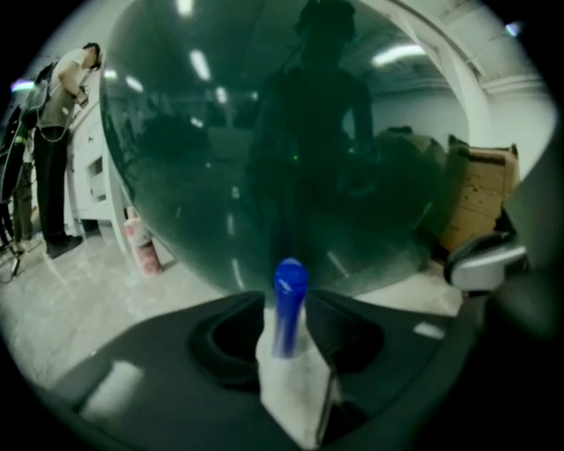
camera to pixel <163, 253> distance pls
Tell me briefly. About 41.2 centimetres from the camera.
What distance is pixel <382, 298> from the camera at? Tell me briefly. I'd estimate 28.1 centimetres.
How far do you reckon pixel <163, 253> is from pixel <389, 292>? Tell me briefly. They're about 78.1 centimetres apart.
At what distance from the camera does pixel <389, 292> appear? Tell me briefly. It's about 29.3 centimetres away.
